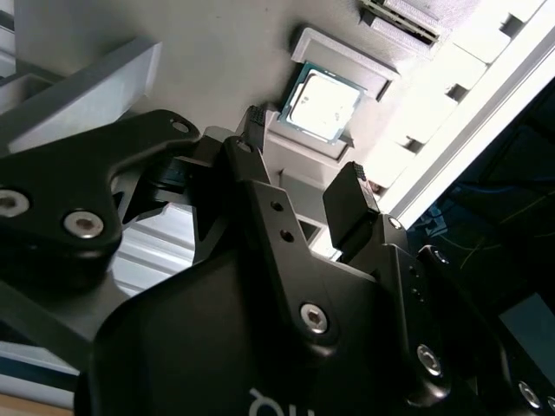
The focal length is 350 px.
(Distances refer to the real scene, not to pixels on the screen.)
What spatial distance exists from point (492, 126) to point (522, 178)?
3.817 feet

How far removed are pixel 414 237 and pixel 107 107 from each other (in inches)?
53.96

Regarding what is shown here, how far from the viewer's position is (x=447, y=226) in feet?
4.277

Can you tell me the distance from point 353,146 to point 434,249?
0.101 metres

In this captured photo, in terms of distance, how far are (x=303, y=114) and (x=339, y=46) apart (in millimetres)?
40

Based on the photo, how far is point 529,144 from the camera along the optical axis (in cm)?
107.9

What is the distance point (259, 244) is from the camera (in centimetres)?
8.0

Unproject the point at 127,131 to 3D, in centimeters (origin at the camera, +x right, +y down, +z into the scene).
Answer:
(-4.1, -2.1, 9.5)

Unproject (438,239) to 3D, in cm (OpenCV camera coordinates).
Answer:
(64.1, 13.0, 135.1)

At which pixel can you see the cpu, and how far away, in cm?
(323,104), 19.2 cm

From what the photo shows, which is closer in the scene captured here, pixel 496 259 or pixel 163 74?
pixel 163 74

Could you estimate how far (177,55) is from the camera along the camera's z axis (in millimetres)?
193

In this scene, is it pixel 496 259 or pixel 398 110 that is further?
pixel 496 259

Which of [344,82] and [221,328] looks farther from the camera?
[344,82]

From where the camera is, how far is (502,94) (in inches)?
8.09

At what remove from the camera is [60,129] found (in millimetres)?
117

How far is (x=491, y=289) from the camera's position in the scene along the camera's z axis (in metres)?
1.509

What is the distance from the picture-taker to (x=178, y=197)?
10.9 centimetres
